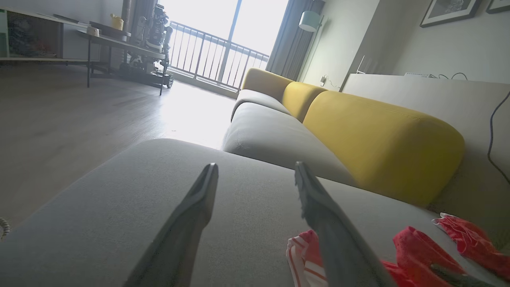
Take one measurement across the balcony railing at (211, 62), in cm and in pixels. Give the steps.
True size ≈ 75.1 cm
Edge pixels: (206, 79), (221, 38)
Apparent size = √((221 − 206)² + (79 − 38)²) = 44 px
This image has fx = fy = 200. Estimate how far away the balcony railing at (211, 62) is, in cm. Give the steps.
Depth = focal length × true size / apparent size = 200 × 75.1 / 44 = 341.4 cm
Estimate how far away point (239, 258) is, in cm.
25.3
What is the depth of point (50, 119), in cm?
108.1
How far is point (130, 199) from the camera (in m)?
0.291
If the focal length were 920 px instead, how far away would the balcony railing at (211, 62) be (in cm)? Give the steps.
Depth = focal length × true size / apparent size = 920 × 75.1 / 44 = 1570.3 cm
